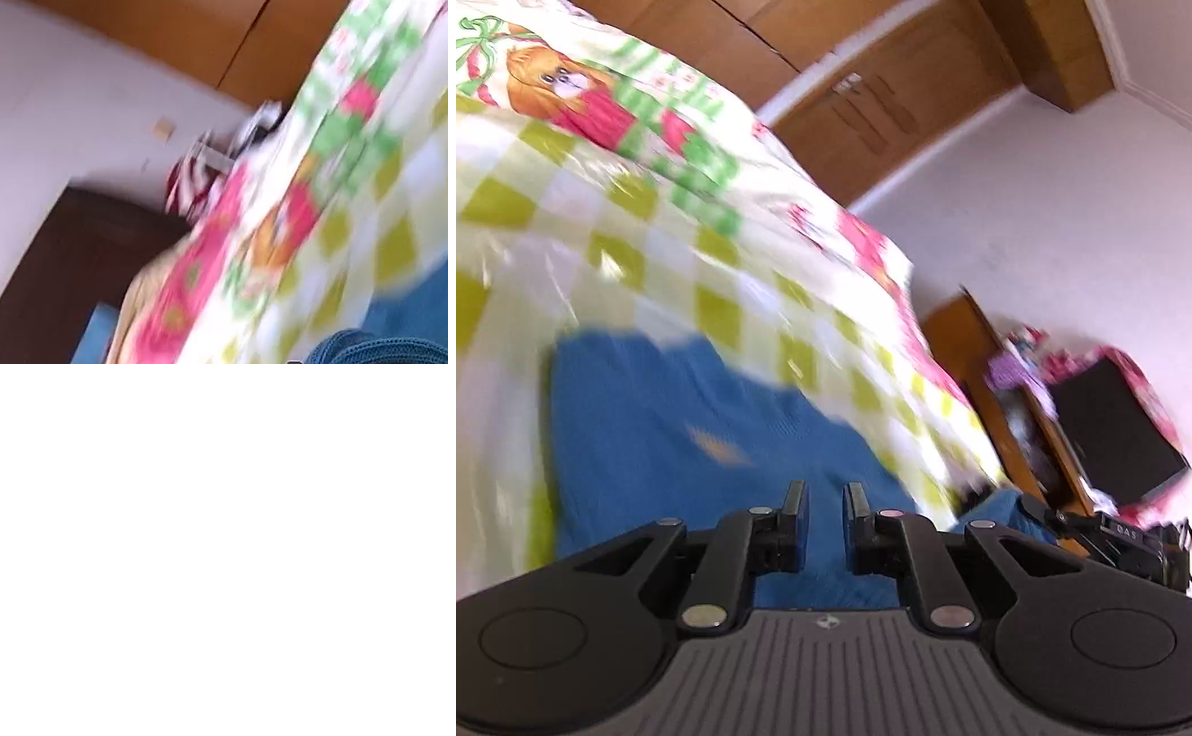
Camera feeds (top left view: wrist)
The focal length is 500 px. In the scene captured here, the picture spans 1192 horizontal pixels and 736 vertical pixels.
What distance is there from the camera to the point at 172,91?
8.460 ft

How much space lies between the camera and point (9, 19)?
2.481 meters

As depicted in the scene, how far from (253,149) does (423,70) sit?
40.82 inches

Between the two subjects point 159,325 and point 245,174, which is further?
point 245,174

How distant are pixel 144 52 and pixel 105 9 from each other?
321 millimetres

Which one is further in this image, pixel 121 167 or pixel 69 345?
pixel 121 167

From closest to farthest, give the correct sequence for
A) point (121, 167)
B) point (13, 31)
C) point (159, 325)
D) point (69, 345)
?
point (159, 325) → point (69, 345) → point (121, 167) → point (13, 31)

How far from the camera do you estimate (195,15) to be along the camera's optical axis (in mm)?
2417

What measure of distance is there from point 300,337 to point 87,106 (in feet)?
6.400

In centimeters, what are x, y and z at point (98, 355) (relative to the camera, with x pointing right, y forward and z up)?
(-36.4, 132.0, -46.6)

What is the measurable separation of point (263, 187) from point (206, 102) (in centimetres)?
161.0

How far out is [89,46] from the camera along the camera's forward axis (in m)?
2.569

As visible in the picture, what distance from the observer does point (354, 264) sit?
1.716ft

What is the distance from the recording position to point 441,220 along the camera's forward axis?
404 mm

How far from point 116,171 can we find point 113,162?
5.1cm

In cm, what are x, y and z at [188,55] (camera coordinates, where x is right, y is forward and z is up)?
(-20.3, 258.0, 66.0)

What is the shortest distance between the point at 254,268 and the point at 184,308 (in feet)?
1.555

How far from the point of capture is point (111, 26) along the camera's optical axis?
2.565 m

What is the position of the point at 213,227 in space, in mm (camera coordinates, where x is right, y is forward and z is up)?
(-31, 1478, -132)

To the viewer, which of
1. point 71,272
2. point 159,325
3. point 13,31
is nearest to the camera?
point 159,325

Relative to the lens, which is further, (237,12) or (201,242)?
(237,12)

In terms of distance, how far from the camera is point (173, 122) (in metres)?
2.437

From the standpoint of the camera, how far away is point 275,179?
1.052 meters
